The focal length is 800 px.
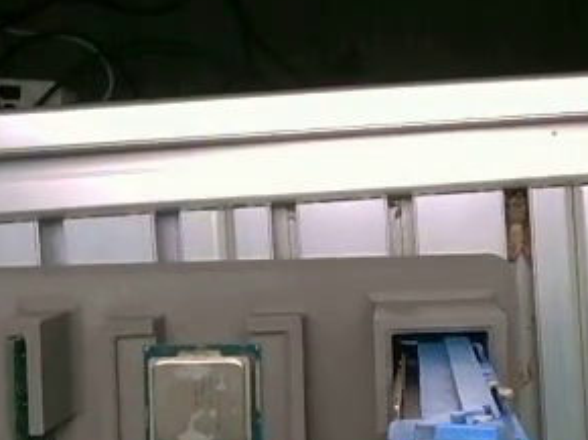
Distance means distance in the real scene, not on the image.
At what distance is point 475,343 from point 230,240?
0.10 m

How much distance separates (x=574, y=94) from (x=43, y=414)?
0.20m

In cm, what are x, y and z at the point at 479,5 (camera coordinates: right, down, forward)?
(25.2, -29.4, 106.5)

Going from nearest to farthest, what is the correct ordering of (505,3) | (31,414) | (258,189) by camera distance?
1. (31,414)
2. (258,189)
3. (505,3)

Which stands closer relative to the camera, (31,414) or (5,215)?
(31,414)

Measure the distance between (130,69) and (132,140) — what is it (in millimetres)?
885

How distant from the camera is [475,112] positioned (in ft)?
0.88

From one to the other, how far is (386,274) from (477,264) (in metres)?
0.03

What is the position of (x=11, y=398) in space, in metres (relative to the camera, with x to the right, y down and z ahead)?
(-0.085, 0.054, 0.259)

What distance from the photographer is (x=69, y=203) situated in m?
0.29

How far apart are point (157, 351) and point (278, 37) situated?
886 mm

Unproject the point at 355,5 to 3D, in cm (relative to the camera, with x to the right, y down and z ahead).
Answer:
(8.5, -29.3, 108.8)

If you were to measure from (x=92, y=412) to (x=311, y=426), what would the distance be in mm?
72

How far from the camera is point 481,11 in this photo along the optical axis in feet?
3.50

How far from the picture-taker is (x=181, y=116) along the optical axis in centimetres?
28.1

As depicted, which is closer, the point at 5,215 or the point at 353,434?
the point at 353,434

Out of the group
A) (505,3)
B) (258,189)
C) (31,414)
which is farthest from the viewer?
(505,3)

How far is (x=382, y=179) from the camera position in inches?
10.78

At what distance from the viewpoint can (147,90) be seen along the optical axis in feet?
3.71

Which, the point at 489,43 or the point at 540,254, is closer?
the point at 540,254

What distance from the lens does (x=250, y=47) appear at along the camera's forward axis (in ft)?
3.64

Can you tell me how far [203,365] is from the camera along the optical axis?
26.3 centimetres

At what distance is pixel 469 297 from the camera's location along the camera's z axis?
253 millimetres
